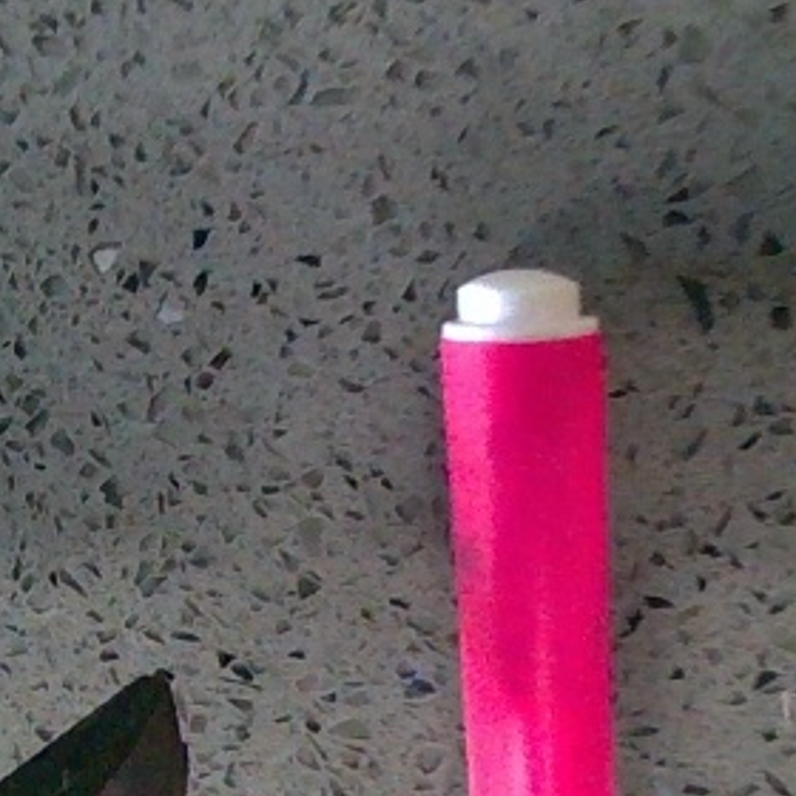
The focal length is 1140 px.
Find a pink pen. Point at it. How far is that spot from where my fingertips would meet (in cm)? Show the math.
Where the fingertips would meet: pixel (626, 714), depth ~ 10.0 cm
Pink pen: pixel (521, 348), depth ~ 10.8 cm
Forward = object depth - fingertip depth = 10.8 - 10.0 = 0.8 cm
Right of the fingertips ~ -0.9 cm
Down from the fingertips ~ -3.3 cm
Distance = sqrt(forward**2 + right**2 + down**2) = sqrt(0.8**2 + (-0.9)**2 + (-3.3)**2) = 3.5 cm
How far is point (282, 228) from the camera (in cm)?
11.9
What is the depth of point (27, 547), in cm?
13.0
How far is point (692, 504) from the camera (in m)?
0.119
